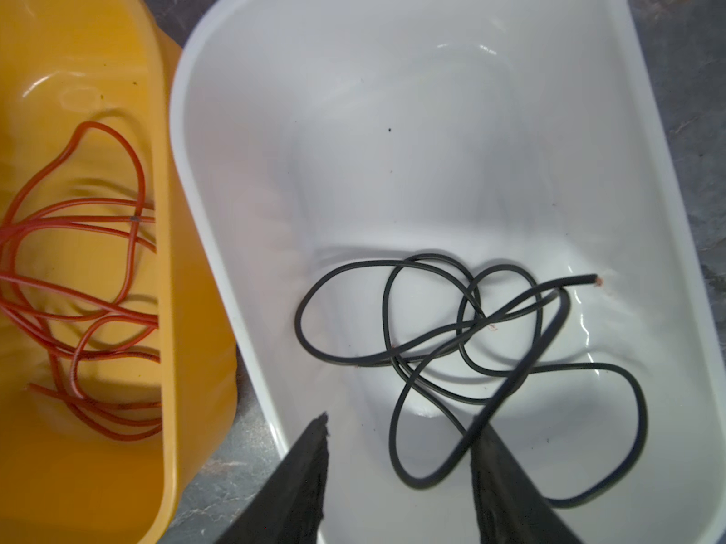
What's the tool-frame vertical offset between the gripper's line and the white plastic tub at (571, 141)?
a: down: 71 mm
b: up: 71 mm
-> b
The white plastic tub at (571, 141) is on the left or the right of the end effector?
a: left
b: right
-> b
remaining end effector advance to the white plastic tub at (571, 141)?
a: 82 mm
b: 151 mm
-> a
